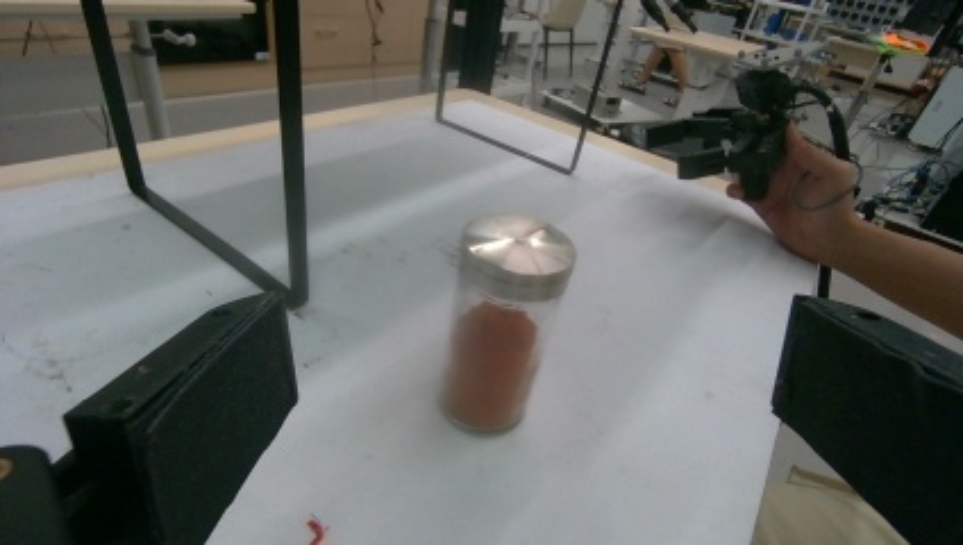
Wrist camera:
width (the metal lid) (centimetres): 4.6
